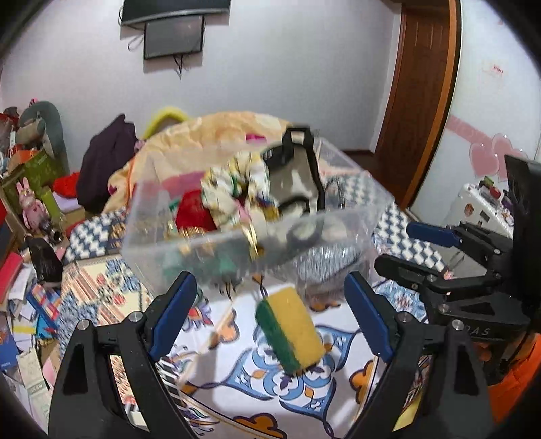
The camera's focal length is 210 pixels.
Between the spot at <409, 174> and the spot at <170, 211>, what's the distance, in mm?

Best guess: 2180 mm.

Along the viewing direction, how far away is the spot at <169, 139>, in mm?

It's 676 mm away.

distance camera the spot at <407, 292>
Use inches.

Roughly 7.7 in from the viewpoint.

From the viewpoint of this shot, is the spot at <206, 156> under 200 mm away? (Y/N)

N

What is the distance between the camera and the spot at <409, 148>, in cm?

Depth: 166.2 cm.

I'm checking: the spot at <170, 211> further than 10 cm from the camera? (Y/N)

Y

